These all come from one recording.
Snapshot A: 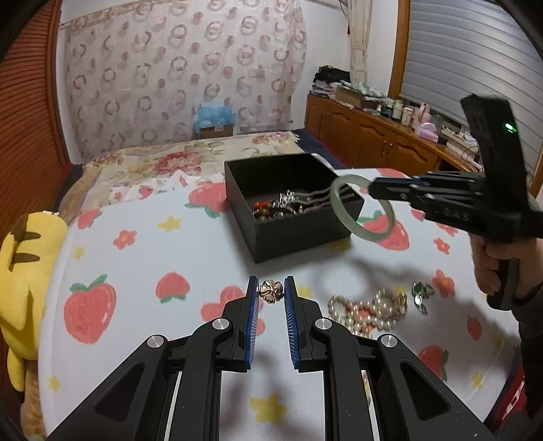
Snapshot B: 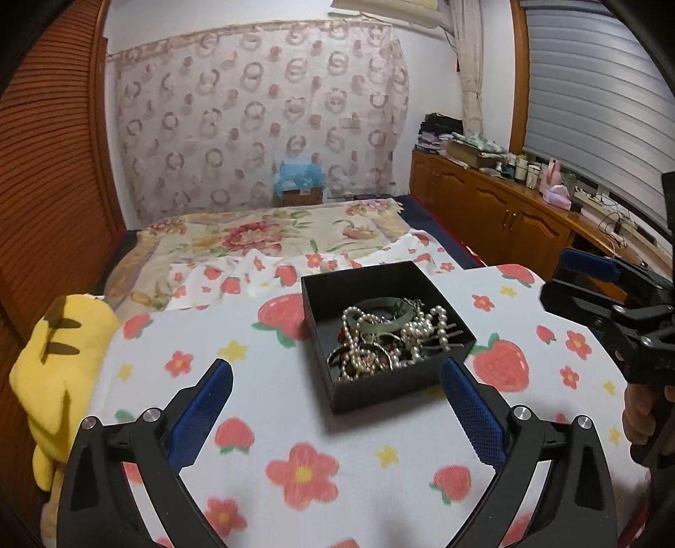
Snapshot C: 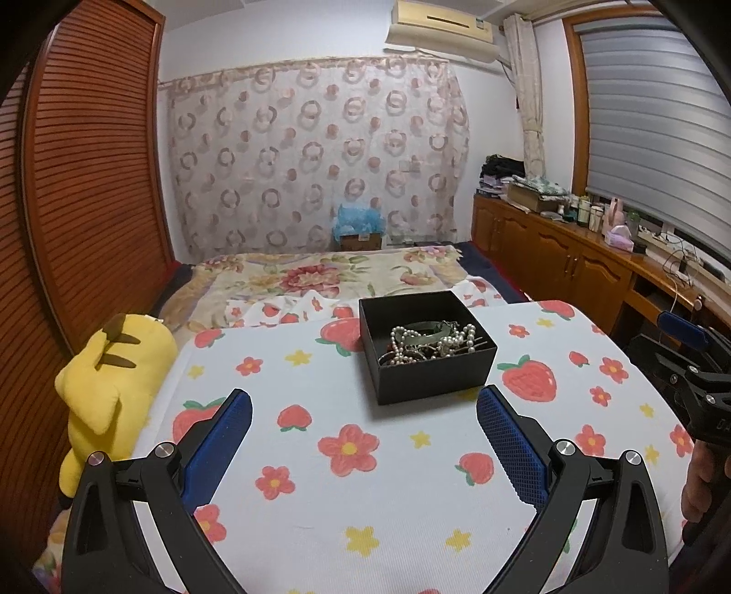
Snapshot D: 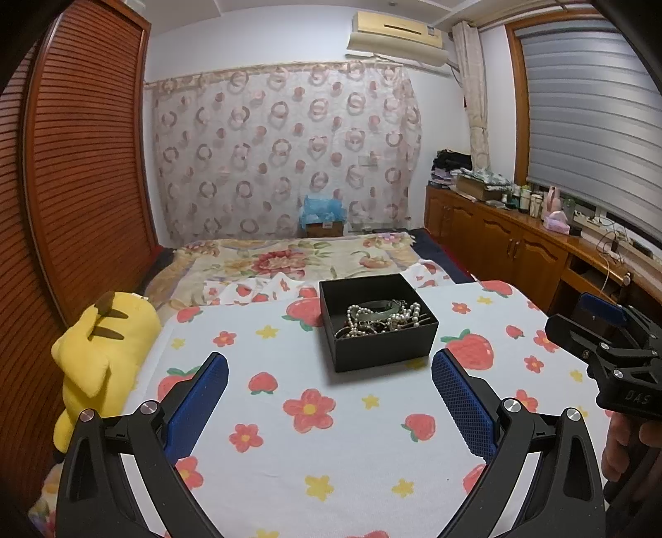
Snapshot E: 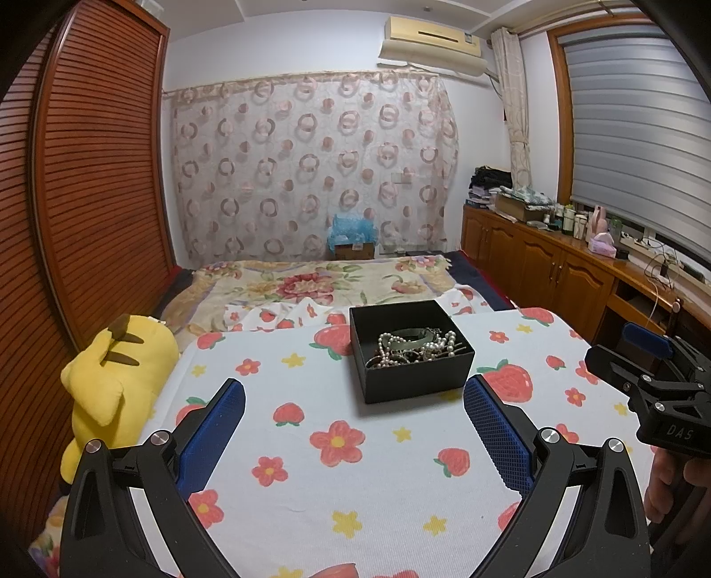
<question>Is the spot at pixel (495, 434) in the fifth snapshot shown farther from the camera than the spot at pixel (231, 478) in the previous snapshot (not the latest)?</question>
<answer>No</answer>
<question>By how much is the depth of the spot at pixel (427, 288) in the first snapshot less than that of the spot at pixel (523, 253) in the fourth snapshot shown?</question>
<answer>97.8 centimetres</answer>
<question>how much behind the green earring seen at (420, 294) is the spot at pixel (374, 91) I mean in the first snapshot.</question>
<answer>120.7 centimetres</answer>
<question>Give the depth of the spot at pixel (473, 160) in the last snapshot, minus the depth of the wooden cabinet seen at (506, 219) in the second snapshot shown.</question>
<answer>74.3 centimetres</answer>
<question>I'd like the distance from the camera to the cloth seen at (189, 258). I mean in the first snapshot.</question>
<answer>21.6 centimetres</answer>
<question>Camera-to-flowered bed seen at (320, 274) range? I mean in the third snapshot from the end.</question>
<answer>123.8 centimetres</answer>
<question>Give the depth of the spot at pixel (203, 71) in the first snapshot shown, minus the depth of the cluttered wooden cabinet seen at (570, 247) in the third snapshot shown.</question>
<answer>29.7 centimetres</answer>
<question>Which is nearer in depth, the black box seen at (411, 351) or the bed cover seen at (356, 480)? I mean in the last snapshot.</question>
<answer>The bed cover</answer>
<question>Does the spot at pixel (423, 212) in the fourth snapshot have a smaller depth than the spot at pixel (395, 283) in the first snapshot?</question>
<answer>No</answer>
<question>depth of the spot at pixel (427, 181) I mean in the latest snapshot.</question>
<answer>200.4 centimetres</answer>
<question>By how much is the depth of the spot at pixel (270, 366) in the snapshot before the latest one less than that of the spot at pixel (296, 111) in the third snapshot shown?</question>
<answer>128.7 centimetres</answer>
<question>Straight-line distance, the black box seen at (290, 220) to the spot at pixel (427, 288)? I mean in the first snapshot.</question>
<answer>19.0 centimetres</answer>
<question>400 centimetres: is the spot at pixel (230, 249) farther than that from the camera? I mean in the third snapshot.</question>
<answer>No</answer>
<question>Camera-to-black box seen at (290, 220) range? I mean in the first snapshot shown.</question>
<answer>19.3 centimetres</answer>
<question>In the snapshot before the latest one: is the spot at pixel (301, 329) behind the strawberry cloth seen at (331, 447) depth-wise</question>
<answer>Yes</answer>
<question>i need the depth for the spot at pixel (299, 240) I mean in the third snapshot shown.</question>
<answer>209.2 centimetres</answer>
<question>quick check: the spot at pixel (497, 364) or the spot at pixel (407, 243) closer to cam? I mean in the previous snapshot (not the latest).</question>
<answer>The spot at pixel (497, 364)</answer>
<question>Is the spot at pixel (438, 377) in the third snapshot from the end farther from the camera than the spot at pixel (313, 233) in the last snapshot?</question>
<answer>No</answer>
